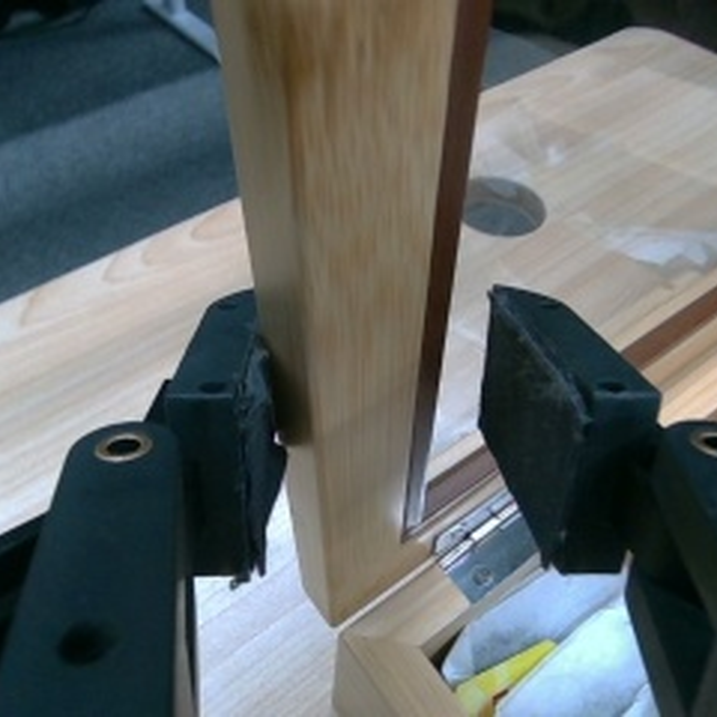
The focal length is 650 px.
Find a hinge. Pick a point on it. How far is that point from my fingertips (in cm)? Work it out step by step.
Where the fingertips would meet: pixel (396, 396), depth ≈ 11.2 cm
Hinge: pixel (485, 545), depth ≈ 14.9 cm
Ahead = object depth - fingertip depth = 14.9 - 11.2 = 3.7 cm
Right of the fingertips ≈ 2.4 cm
Down from the fingertips ≈ 3.7 cm
Distance = √(ahead² + right² + down²) = √(3.7² + 2.4² + 3.7²) = 5.8 cm
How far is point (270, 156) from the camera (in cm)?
6.7
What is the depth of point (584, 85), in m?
0.424
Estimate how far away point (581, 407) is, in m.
0.080
